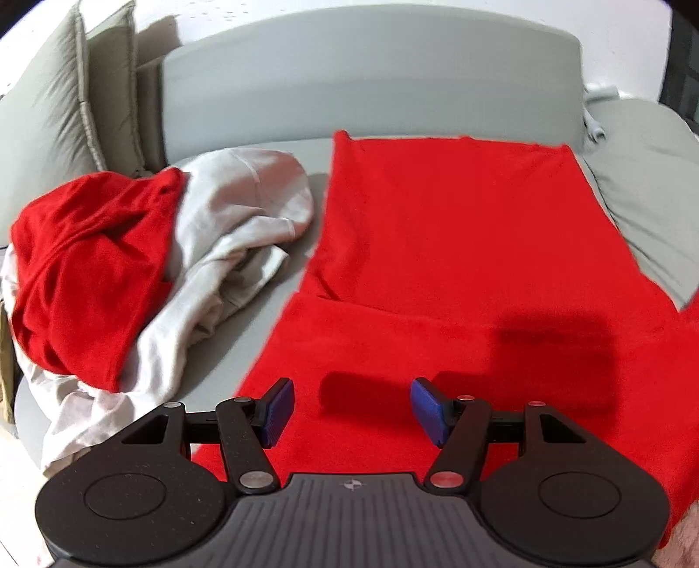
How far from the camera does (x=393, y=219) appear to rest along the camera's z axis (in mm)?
333

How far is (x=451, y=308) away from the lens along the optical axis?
249 mm

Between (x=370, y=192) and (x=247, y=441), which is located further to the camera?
(x=370, y=192)

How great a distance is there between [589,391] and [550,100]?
54.7cm

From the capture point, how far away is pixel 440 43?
1.391 feet

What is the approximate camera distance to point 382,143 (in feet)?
1.495

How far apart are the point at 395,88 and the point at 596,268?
452 mm

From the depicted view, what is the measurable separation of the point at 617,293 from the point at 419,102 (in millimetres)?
458

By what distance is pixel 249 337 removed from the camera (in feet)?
0.815

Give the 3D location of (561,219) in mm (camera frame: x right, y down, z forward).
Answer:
(250, -101, 316)

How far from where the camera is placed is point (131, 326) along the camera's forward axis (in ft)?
0.646

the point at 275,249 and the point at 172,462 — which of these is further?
the point at 275,249

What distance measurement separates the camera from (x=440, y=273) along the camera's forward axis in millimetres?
277

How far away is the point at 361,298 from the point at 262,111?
1.684 feet

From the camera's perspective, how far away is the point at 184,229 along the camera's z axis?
245mm

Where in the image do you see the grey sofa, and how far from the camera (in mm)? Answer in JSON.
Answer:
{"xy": [280, 88], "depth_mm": 521}

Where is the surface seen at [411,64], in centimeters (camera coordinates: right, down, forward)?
(11.0, -42.9, 45.9)

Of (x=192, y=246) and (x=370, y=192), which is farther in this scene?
(x=370, y=192)
